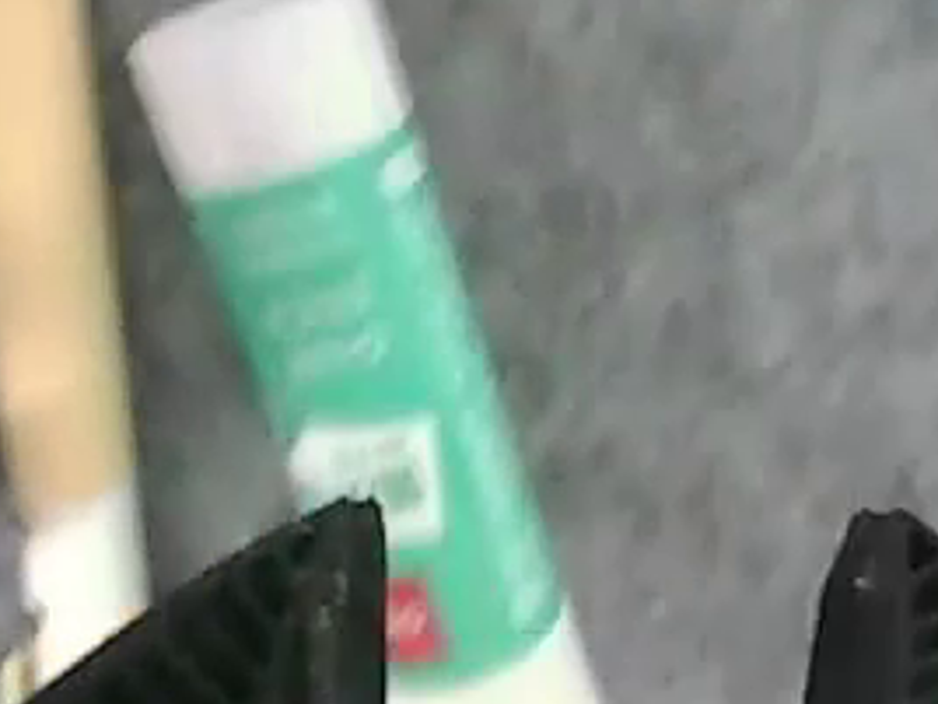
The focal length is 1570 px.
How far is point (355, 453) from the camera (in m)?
0.143
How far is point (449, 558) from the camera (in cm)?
14.6
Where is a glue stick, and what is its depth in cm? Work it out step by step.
Position in the image: (358, 383)
Edges: (290, 463), (499, 393)
Size in pixels = sqrt((499 - 290)^2 + (463 - 393)^2) = 220 px
Real size ≈ 2.0 cm
Depth = focal length * real size / size in pixels = 1570 * 2.0 / 220 = 14.3 cm
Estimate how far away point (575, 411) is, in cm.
15.5
